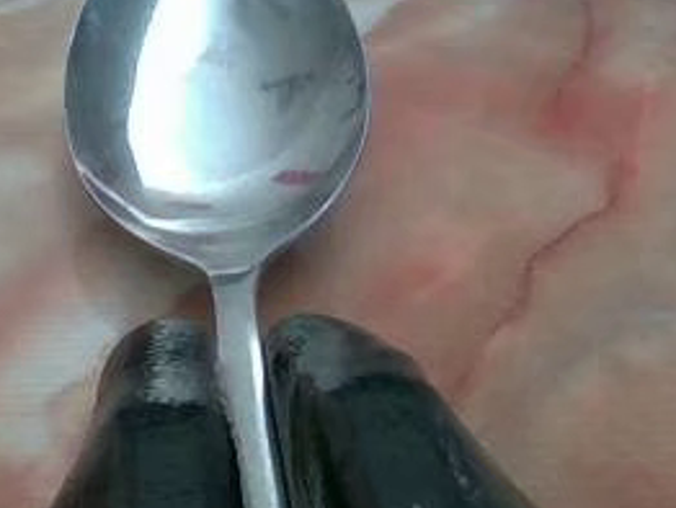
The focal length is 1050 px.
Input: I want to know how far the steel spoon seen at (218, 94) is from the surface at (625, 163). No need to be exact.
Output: About 7 centimeters.
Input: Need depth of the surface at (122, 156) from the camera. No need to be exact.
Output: About 14 centimeters.
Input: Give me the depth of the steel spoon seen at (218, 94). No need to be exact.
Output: About 14 centimeters.
